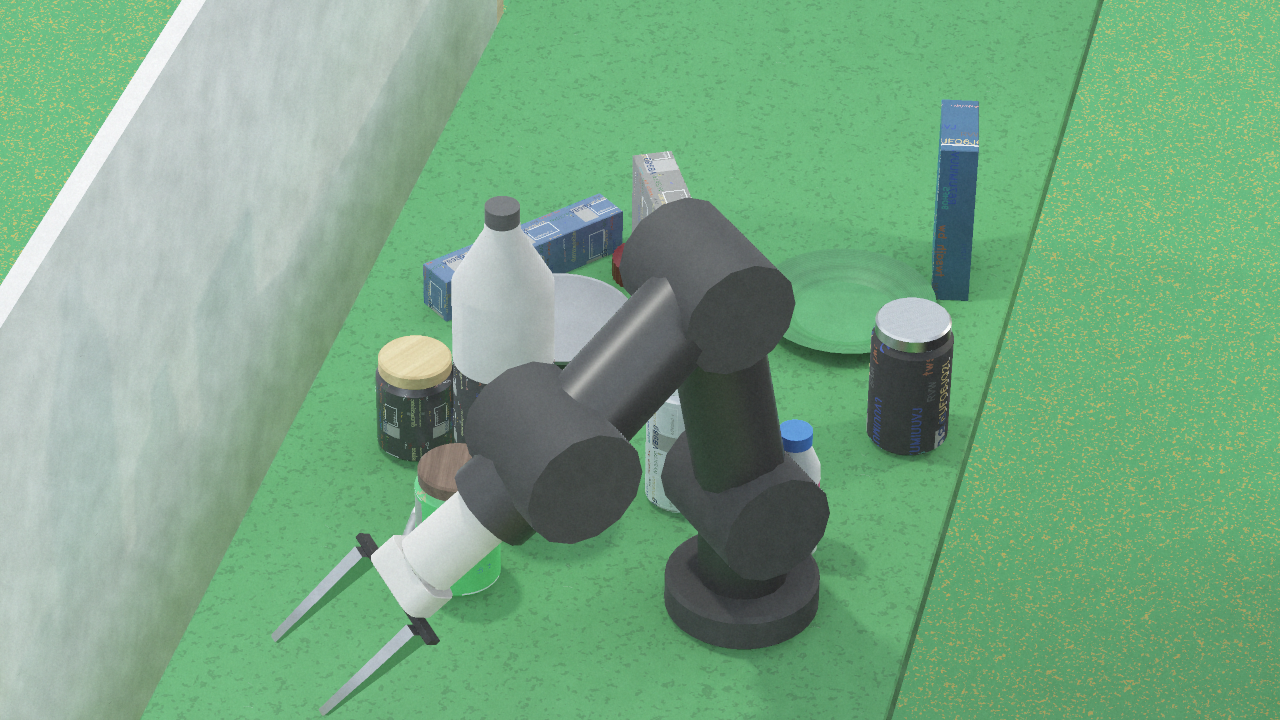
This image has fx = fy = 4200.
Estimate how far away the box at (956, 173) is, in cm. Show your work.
Physical size ≈ 18.9 cm
Edge pixels: (949, 299), (961, 100)
Apparent size = √((961 - 949)² + (299 - 100)²) = 199 px
Depth = focal length · physical size / apparent size = 4200 · 18.9 / 199 = 398.9 cm
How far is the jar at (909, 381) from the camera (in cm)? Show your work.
Physical size ≈ 14.2 cm
Edge pixels: (905, 455), (915, 298)
Apparent size = √((915 - 905)² + (455 - 298)²) = 157 px
Depth = focal length · physical size / apparent size = 4200 · 14.2 / 157 = 379.9 cm
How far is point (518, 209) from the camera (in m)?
3.525
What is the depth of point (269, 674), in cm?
351.6
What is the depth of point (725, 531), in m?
3.468
